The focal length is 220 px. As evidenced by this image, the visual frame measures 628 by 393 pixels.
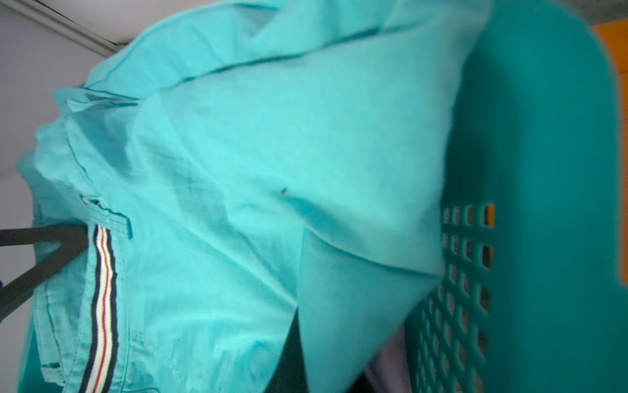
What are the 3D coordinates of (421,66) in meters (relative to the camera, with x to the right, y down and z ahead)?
(0.024, -0.027, 0.049)

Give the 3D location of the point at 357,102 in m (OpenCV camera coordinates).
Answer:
(0.011, -0.021, 0.053)

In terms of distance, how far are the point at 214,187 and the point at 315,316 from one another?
0.201ft

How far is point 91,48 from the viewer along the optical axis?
46.3 centimetres

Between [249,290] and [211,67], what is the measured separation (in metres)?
0.086

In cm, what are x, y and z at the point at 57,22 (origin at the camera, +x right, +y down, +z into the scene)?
(-49.0, -30.6, 42.1)

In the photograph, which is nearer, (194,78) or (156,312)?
(194,78)

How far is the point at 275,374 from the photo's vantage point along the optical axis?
0.061 metres

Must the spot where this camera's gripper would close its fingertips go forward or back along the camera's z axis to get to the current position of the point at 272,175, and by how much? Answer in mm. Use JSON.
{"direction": "back", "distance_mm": 28}

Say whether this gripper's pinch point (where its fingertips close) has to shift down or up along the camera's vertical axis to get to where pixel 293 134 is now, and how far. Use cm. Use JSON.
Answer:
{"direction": "up", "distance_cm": 6.6}

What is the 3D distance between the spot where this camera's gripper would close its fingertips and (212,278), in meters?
0.052

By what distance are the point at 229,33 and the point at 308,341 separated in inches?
3.57

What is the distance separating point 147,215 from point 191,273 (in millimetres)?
40

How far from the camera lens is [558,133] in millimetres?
43

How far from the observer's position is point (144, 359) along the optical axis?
0.521 feet

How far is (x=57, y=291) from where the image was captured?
0.489ft

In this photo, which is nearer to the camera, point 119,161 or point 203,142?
point 203,142

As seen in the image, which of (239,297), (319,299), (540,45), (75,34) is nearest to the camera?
(540,45)

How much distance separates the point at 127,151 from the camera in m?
0.106

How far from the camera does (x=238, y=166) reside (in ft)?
0.236

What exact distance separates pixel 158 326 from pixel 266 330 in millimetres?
91

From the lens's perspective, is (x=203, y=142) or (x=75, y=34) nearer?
(x=203, y=142)

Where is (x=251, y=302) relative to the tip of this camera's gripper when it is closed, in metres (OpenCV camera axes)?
(-0.029, -0.004, 0.005)

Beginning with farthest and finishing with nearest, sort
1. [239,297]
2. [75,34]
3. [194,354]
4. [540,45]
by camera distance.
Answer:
[75,34]
[194,354]
[239,297]
[540,45]

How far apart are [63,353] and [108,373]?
0.032 meters

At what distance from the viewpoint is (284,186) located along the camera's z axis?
67 mm

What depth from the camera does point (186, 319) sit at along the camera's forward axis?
0.124m
